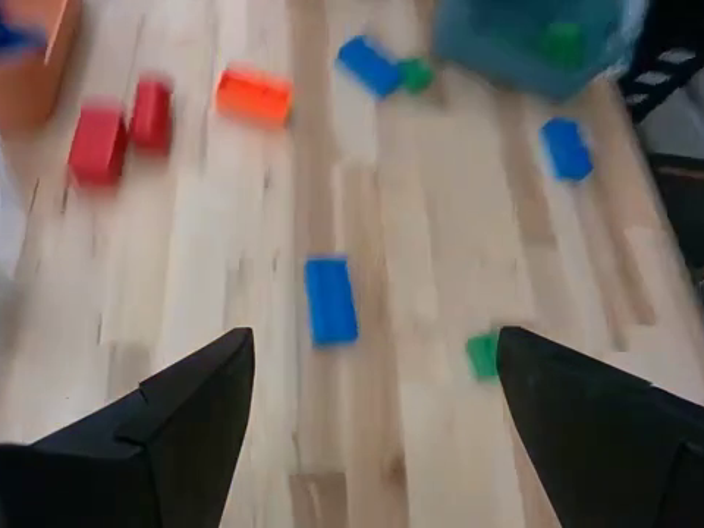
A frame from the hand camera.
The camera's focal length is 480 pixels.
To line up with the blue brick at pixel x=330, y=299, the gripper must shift left.
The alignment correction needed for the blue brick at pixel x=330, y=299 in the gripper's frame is 1.2 cm left and 8.7 cm down.
